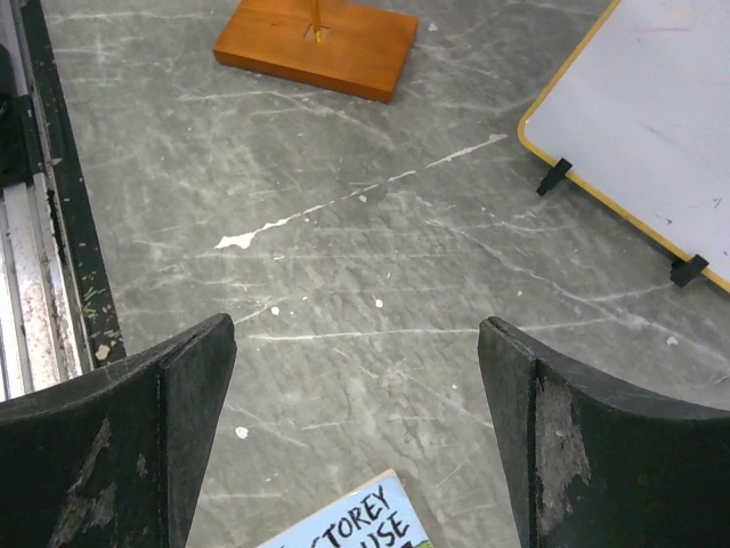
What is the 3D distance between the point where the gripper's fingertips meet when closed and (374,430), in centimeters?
24.8

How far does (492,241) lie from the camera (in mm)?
437

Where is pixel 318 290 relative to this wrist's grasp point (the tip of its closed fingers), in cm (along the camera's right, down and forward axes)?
(-4.8, 0.1, 26.6)

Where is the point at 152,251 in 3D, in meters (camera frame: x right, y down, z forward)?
(-0.213, -0.018, 0.429)

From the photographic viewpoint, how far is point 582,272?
42.5 cm

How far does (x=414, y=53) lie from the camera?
1.745 ft

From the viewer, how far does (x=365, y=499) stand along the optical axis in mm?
327

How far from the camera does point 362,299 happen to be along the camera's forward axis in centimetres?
41.2

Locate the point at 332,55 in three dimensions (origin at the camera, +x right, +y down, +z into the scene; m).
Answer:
(-0.046, -0.242, 0.502)

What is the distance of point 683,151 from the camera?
1.312 feet

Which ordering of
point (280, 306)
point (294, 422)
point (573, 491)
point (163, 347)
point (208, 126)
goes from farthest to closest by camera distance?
1. point (208, 126)
2. point (280, 306)
3. point (294, 422)
4. point (163, 347)
5. point (573, 491)

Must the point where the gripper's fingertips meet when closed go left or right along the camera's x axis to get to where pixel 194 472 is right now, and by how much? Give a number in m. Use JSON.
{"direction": "left", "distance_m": 0.043}

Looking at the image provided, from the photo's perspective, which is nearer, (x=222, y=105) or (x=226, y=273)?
(x=226, y=273)

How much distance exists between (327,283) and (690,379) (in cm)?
33.2

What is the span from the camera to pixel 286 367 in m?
0.388

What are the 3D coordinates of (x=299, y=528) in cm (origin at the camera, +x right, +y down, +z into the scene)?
(-5.4, 18.7, 32.4)

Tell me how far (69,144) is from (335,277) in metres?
0.331

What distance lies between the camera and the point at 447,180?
0.463 m

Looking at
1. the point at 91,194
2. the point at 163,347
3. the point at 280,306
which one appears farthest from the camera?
the point at 91,194

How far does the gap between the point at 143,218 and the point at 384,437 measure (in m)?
0.313

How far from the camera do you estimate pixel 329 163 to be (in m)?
0.469

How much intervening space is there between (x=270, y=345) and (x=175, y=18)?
1.434 ft

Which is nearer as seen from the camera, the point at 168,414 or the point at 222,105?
the point at 168,414

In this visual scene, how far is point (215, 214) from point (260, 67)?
0.187m

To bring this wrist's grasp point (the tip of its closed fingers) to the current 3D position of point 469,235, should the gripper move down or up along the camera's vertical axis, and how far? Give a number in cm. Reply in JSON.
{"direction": "up", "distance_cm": 5.1}

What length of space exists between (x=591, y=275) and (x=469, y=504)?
234 millimetres

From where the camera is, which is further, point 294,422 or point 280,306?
point 280,306
